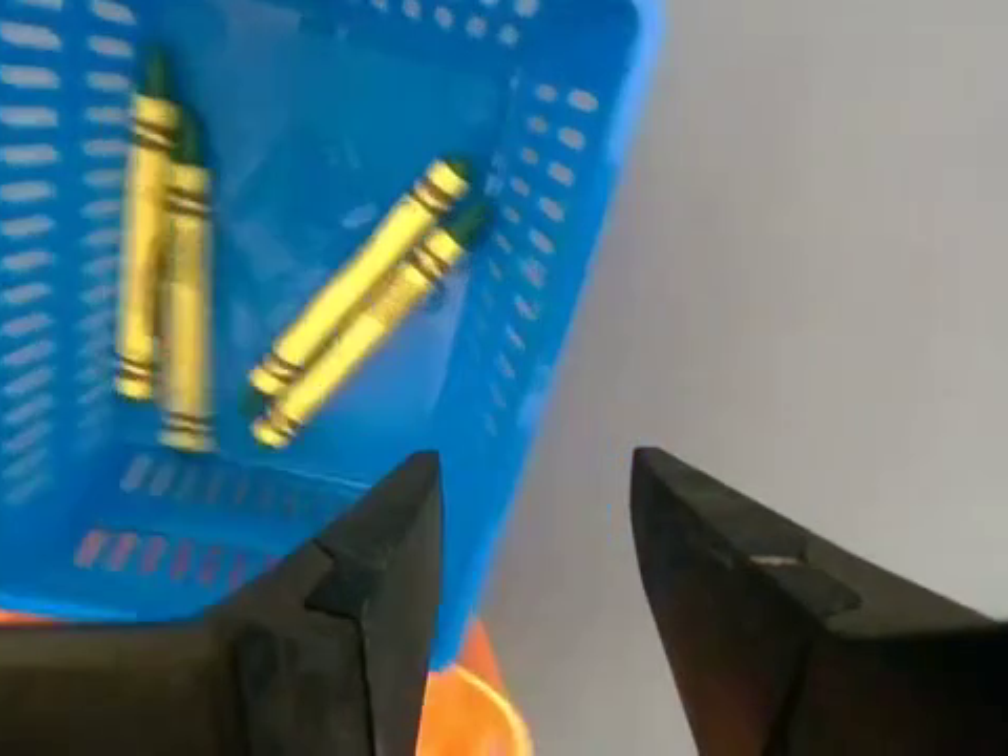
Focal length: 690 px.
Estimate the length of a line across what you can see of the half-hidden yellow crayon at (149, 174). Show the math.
Real size: about 8.6 cm
Edge pixels: (130, 397), (160, 52)
Size in the image = sqrt((160 - 130)^2 + (397 - 52)^2) = 346 px
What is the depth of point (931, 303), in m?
0.190
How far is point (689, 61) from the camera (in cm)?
16.5
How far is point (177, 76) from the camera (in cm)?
16.0
